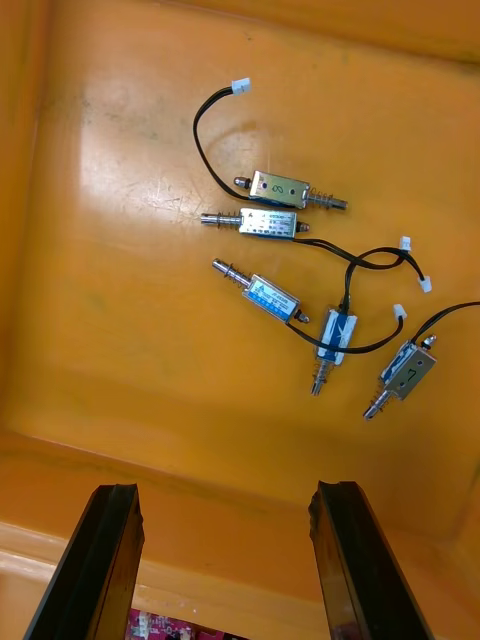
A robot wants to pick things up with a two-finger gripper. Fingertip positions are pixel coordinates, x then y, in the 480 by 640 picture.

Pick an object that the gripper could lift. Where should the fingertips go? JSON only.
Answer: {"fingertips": [[213, 88], [227, 141]]}

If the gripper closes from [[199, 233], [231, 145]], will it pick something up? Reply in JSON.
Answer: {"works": false, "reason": "off_balance"}

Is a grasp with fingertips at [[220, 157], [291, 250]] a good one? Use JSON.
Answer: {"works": false, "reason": "slips"}

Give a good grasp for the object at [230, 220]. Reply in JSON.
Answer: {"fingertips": [[311, 269], [342, 179]]}

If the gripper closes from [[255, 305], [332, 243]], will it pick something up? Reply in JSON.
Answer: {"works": false, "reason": "blocked"}

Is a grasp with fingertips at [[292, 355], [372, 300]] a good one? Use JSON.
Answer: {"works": true}

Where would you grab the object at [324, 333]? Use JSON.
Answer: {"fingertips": [[231, 290], [380, 335]]}

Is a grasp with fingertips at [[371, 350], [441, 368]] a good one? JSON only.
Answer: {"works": true}

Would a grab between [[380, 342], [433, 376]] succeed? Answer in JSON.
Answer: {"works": true}

